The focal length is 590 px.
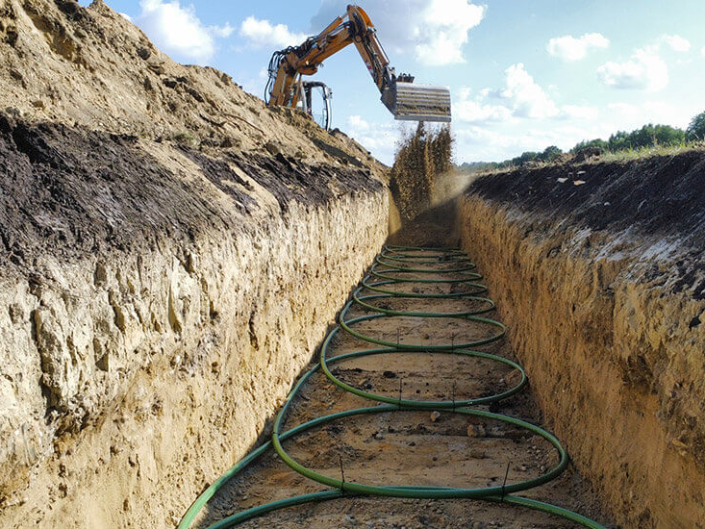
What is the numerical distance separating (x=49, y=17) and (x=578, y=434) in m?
7.61

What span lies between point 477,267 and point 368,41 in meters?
7.49

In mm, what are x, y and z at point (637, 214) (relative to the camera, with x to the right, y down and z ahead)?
(2489, -433, 5071)

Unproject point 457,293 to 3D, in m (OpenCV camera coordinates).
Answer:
(1.85, 0.52, 10.34)

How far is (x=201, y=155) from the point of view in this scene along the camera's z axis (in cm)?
646

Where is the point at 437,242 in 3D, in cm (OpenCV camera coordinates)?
(266, -68, 1840)

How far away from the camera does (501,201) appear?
36.4ft

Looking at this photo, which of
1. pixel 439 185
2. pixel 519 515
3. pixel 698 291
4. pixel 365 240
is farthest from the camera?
pixel 439 185

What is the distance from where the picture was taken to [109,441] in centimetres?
312

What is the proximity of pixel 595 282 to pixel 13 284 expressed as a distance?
3.93 meters

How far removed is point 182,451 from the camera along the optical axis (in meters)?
3.87

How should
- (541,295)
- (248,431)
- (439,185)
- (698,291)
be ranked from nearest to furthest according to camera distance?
(698,291), (248,431), (541,295), (439,185)

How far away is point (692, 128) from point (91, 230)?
24.7 m

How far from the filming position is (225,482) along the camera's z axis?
173 inches

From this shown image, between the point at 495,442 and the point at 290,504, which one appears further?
the point at 495,442

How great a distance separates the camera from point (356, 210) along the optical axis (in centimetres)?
1125

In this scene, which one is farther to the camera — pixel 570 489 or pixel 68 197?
pixel 570 489

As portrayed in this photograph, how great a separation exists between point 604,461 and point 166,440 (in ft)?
9.63

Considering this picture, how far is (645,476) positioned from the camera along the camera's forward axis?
3.46 metres

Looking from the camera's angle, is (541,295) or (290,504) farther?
(541,295)

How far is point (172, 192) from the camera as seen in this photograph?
187 inches

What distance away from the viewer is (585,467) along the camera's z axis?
171 inches

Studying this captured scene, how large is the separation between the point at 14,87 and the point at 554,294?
5.45 meters
